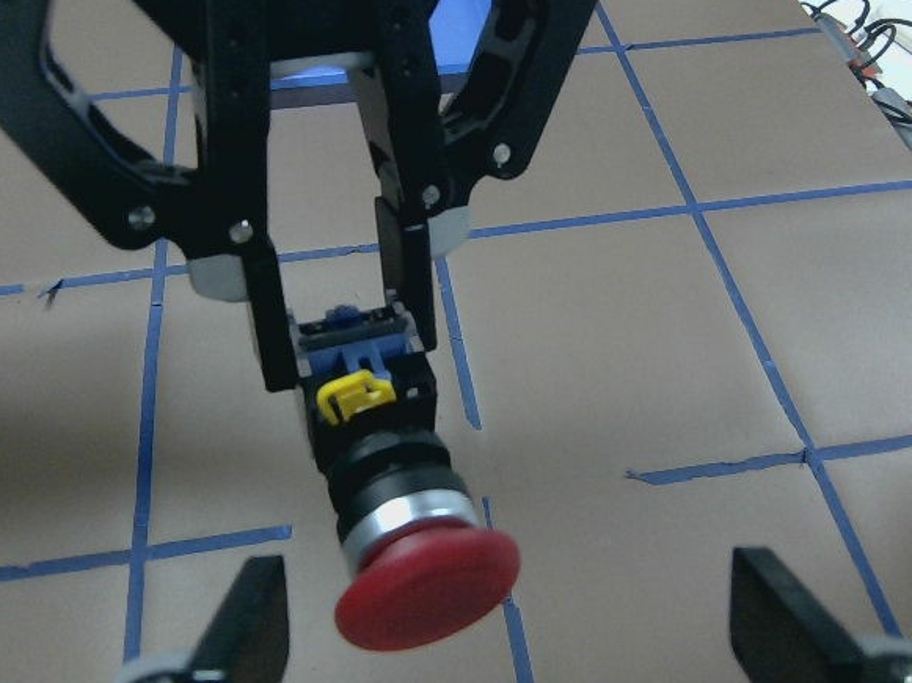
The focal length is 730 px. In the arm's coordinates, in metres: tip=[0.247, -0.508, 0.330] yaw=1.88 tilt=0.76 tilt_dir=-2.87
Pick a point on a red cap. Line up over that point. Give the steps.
Red cap: at (424, 603)
Spot straight below the gripper: (503, 578)
Offset right in the picture ≈ -0.017 m
Offset up in the picture ≈ -0.005 m
Picture right, in the arm's axes = (cos(yaw), sin(yaw)) = (cos(1.88), sin(1.88)) = (-0.304, 0.953)
Picture up, in the arm's axes = (-sin(yaw), cos(yaw)) = (-0.953, -0.304)
Move = offset right * picture right + offset up * picture up = -0.017 * (-0.304, 0.953) + (-0.005) * (-0.953, -0.304) = (0.010, -0.015) m
Goal = tip + move = (0.247, -0.508) + (0.010, -0.015) = (0.257, -0.523) m
Distance to move = sqrt(0.010^2 + (-0.015)^2) = 0.018 m
Lined up before the move (within 0.02 m)? 0.018 < 0.02, so yes
